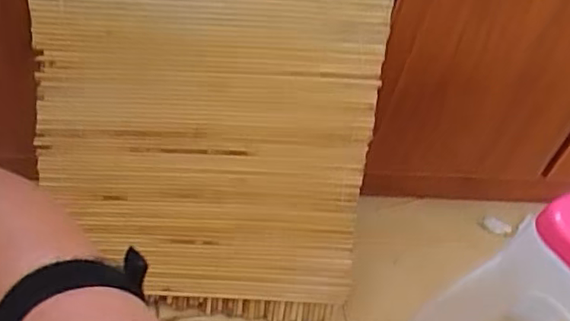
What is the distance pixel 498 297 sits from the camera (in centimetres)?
63.4

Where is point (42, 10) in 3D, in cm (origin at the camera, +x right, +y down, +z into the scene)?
(-28.7, -17.8, 70.6)

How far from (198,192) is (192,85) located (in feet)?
0.51

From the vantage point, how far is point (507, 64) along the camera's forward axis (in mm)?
935

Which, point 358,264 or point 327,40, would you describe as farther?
point 358,264

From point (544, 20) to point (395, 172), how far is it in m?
0.32

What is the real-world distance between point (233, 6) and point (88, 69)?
0.639 feet

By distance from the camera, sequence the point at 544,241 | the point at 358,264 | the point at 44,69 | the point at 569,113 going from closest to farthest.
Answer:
1. the point at 544,241
2. the point at 44,69
3. the point at 569,113
4. the point at 358,264

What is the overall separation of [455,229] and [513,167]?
14.6 cm

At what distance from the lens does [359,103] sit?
2.735 ft

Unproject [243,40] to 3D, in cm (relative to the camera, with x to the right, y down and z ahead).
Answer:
(-5.3, -15.0, 77.5)

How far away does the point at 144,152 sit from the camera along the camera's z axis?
31.95 inches

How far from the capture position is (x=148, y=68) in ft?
2.51

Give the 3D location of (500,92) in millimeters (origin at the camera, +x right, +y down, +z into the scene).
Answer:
(325, -102, 970)

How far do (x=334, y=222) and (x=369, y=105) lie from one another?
6.86 inches

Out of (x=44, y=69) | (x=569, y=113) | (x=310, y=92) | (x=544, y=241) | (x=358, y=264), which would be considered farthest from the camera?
(x=358, y=264)

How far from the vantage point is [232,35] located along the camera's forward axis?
0.77 metres

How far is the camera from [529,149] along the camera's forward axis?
1.06 meters

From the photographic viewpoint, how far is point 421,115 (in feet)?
3.24

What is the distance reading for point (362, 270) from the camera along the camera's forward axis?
44.75 inches

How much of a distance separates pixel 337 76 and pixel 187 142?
0.22 meters

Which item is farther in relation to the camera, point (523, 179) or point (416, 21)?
point (523, 179)

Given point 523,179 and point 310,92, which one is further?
point 523,179
